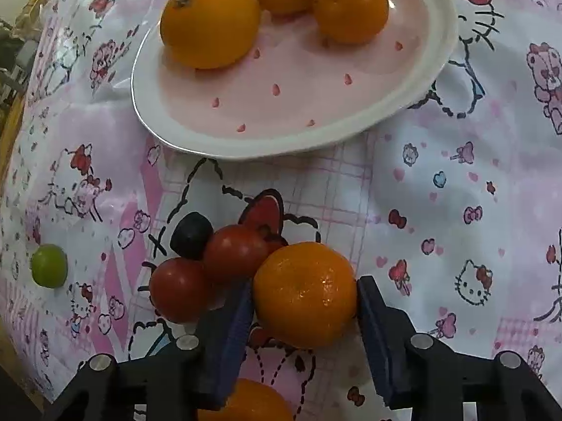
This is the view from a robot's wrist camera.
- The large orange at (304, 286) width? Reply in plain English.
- For the large orange at (304, 286), the width is 0.038 m.
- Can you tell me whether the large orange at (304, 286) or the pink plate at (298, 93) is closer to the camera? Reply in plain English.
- The nearer to the camera, of the large orange at (304, 286) and the pink plate at (298, 93), is the large orange.
